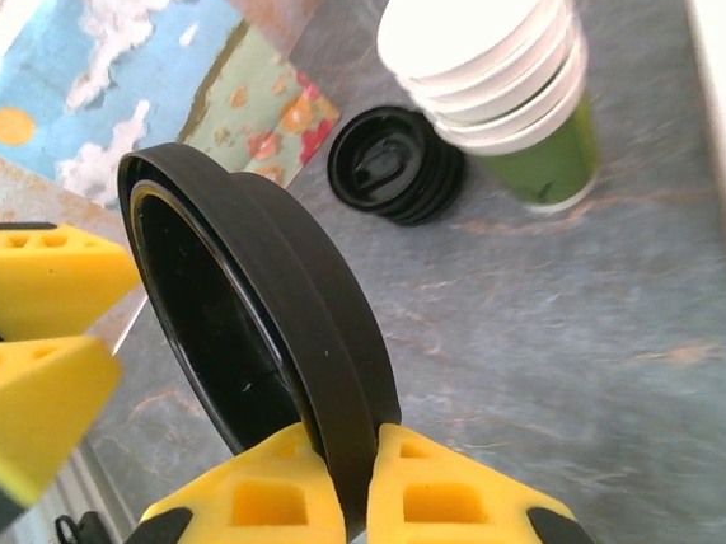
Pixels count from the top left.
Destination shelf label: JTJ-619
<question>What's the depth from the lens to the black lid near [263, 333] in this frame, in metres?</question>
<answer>Close to 0.075 m.</answer>
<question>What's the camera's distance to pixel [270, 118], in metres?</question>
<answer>The camera is 0.487 m from pixel [270, 118].</answer>
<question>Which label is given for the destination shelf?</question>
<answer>JTJ-619</answer>
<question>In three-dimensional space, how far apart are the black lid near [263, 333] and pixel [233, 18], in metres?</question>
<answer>Close to 0.420 m.</answer>
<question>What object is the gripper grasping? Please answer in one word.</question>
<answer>Lid</answer>
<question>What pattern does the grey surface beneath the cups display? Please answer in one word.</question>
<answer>Marbled</answer>
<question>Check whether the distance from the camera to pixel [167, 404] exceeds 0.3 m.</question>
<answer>yes</answer>
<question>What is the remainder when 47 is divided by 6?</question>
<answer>The remainder when 47 is divided by 6 is 5.</answer>
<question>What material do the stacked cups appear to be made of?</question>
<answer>Paper or cardboard</answer>
